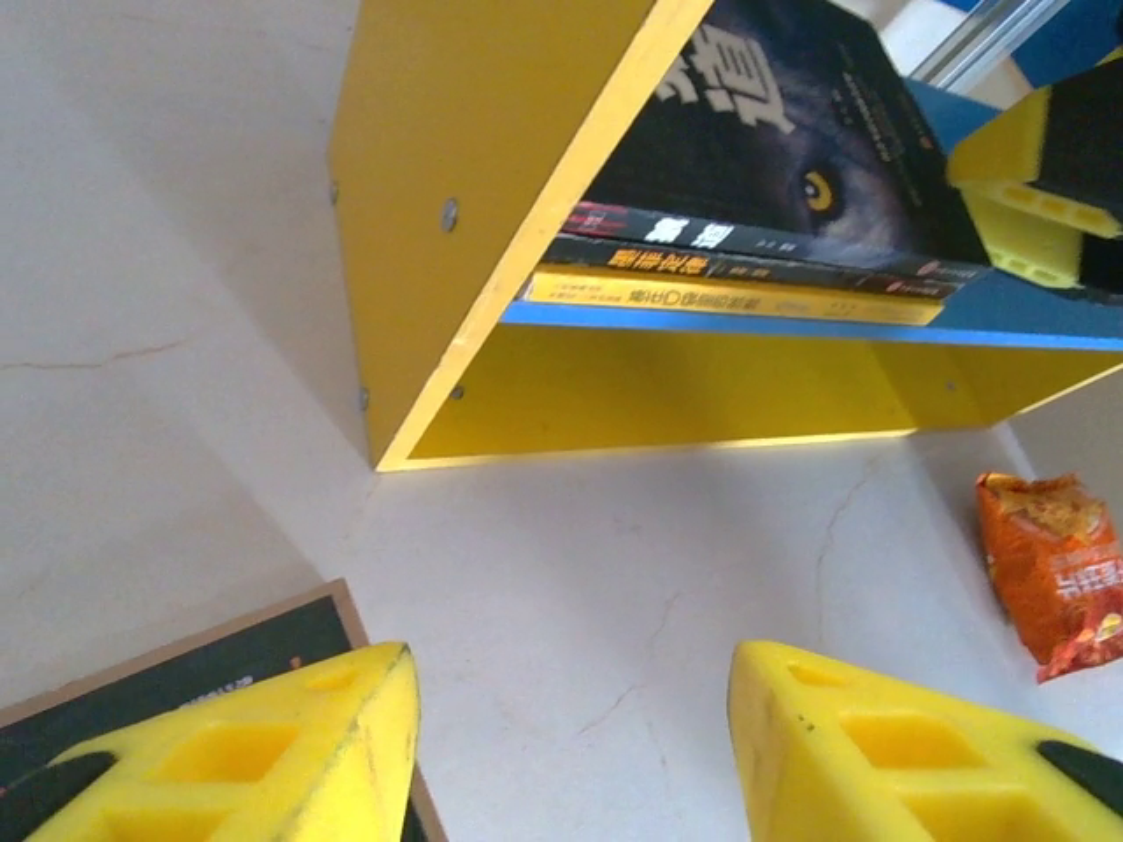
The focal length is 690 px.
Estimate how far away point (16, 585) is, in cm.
24.5
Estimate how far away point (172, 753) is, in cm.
6.4
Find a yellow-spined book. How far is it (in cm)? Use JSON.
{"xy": [555, 285], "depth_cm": 21.3}
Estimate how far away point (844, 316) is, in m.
0.287
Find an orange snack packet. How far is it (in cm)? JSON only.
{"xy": [1055, 560], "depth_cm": 46.3}
